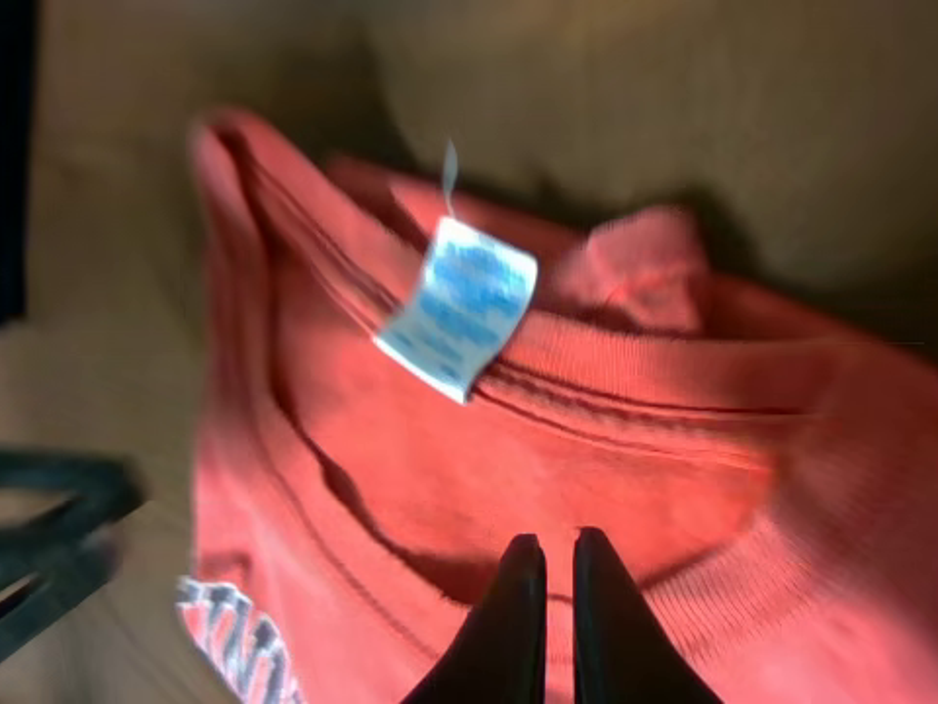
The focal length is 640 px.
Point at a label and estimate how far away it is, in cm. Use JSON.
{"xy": [456, 304], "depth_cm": 14.9}
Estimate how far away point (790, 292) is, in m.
0.132
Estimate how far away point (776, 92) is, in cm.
13.2
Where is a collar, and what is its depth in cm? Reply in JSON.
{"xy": [636, 362], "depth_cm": 12.9}
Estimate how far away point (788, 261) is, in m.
0.133
